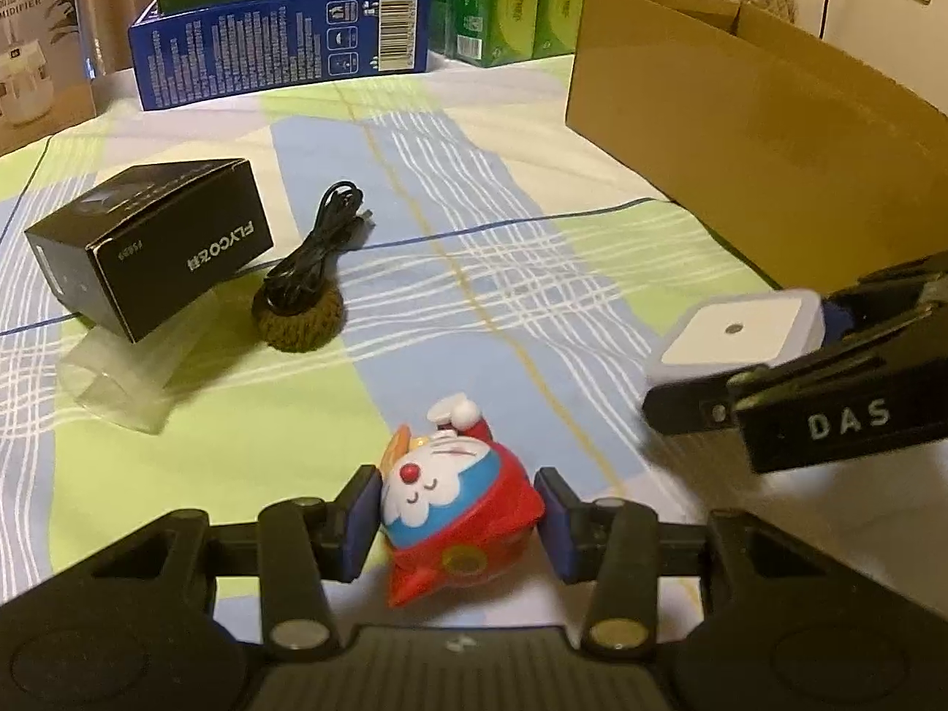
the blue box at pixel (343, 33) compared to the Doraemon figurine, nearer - The Doraemon figurine.
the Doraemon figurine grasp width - 3.9 cm.
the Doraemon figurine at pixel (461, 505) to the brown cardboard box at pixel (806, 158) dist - 26.9 cm.
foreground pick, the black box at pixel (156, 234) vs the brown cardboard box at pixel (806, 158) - The black box.
